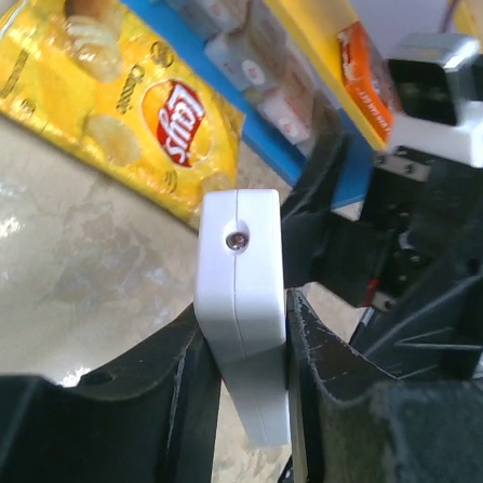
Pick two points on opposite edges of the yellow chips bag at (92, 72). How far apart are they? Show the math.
True size ≈ 22.8 cm
Edge pixels: (2, 19), (237, 156)
Size in pixels = sqrt((237 - 2)^2 + (156 - 19)^2) = 272 px
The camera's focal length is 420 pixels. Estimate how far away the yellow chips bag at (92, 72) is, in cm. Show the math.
Distance = focal length * true size / size in pixels = 420 * 22.8 / 272 = 35.2 cm
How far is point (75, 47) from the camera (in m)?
0.335
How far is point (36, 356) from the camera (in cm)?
26.3
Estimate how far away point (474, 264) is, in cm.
18.0
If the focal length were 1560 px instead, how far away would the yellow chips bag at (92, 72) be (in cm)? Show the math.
Distance = focal length * true size / size in pixels = 1560 * 22.8 / 272 = 130.8 cm
